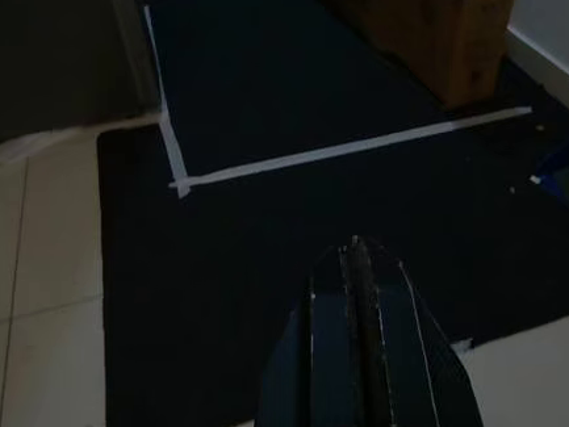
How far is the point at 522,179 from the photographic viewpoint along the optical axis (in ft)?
3.82

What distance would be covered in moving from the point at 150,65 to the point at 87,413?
830 millimetres

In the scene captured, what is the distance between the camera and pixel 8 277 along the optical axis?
106.4 cm

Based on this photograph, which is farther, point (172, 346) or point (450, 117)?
point (450, 117)

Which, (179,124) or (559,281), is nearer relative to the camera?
(559,281)

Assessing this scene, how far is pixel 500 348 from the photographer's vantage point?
2.910ft

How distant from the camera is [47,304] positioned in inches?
39.86

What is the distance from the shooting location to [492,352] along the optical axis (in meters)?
0.88

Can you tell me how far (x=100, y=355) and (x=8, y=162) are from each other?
628 mm

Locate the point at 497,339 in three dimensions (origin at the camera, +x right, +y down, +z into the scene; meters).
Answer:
(0.360, 0.213, 0.899)

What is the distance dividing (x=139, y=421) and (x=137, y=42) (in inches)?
33.62

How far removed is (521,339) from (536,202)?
1.140ft

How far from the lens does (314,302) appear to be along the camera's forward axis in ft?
0.27

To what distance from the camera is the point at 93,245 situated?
43.52 inches

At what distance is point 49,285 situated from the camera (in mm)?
1043

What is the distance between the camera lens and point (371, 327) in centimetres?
7.7

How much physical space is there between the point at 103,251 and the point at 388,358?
108.7 centimetres

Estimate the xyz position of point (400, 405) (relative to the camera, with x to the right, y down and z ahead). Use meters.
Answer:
(0.015, 0.025, 0.069)

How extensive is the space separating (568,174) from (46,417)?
3.582ft

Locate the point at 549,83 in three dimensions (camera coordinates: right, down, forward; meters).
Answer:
(0.699, -0.343, 1.367)
